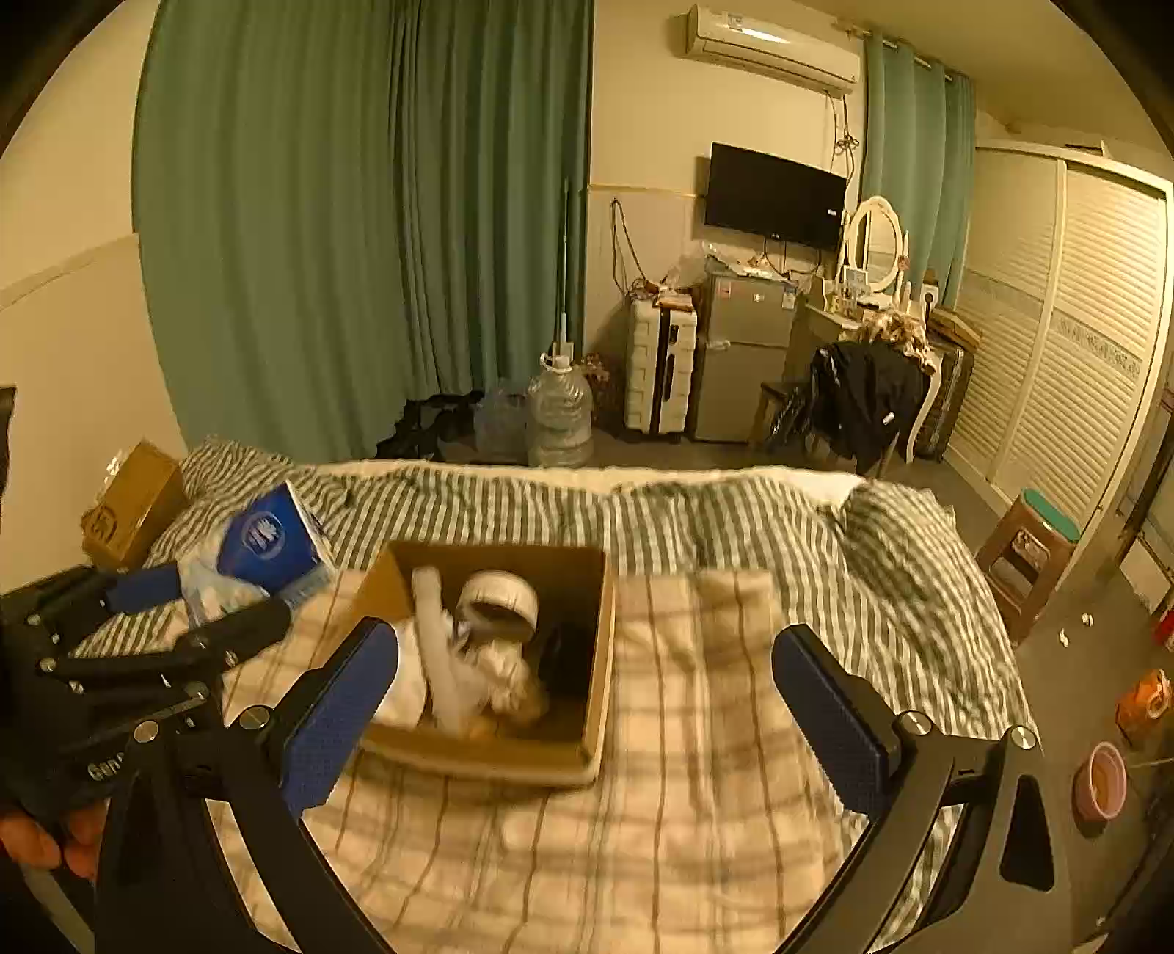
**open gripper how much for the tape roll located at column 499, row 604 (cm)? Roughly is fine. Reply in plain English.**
Just about 7 cm.

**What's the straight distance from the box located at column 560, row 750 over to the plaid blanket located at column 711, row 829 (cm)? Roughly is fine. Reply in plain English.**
roughly 15 cm

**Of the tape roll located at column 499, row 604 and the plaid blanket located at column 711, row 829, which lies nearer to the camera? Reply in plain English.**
The plaid blanket is closest.

